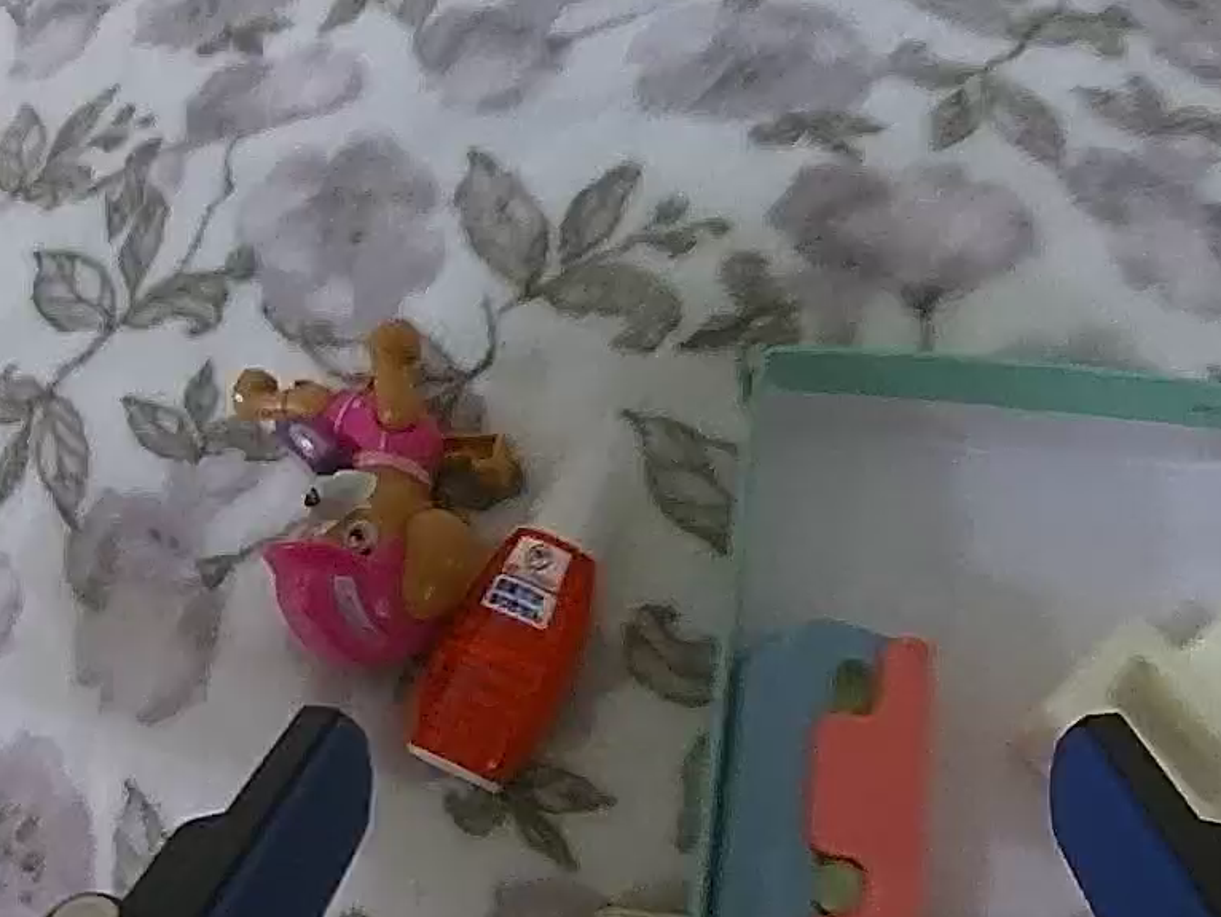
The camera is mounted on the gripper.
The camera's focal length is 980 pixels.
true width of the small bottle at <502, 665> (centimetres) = 2.5
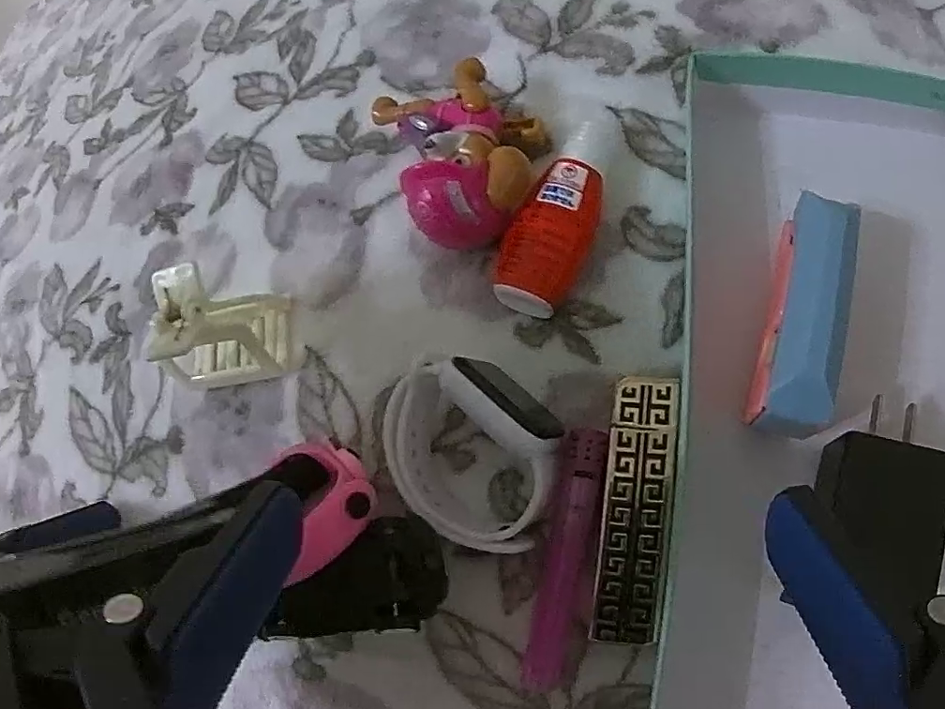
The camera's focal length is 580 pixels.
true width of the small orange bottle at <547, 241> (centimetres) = 2.5
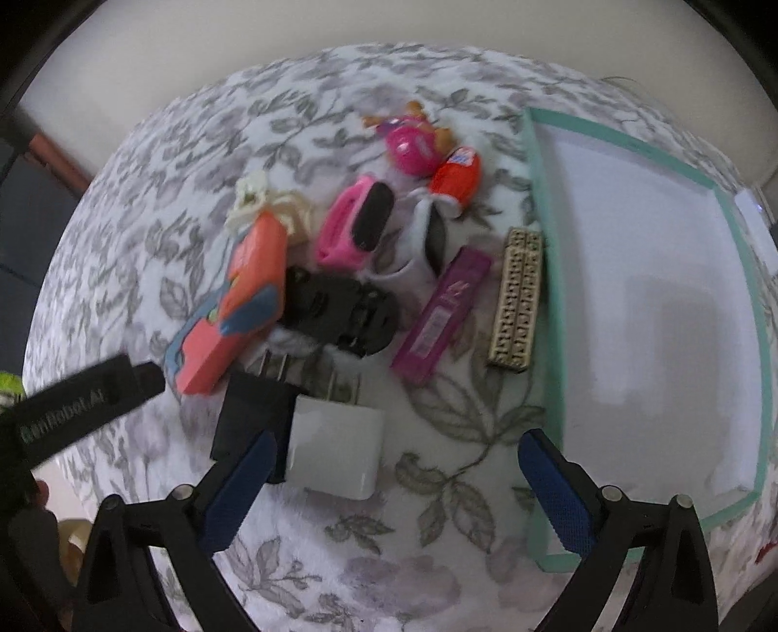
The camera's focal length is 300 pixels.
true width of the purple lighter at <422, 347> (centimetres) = 2.0
